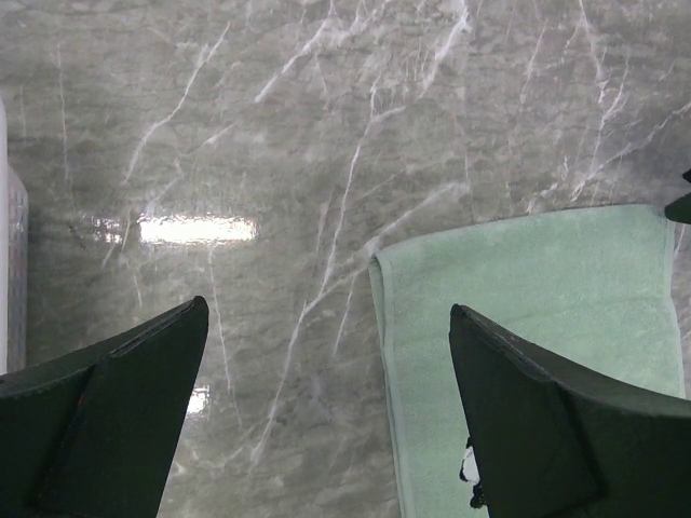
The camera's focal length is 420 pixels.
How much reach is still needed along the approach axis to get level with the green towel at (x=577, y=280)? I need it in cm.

12.2 centimetres along the approach axis.

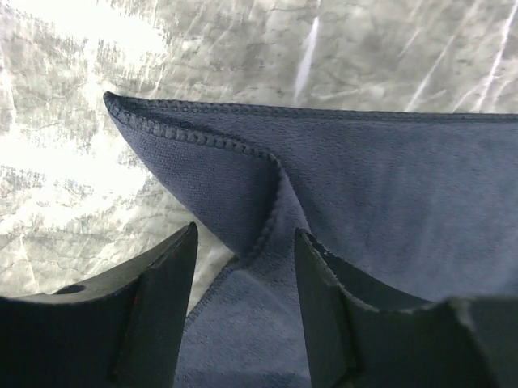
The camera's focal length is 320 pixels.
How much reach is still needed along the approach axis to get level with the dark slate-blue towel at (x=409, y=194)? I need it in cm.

3.6 centimetres along the approach axis.

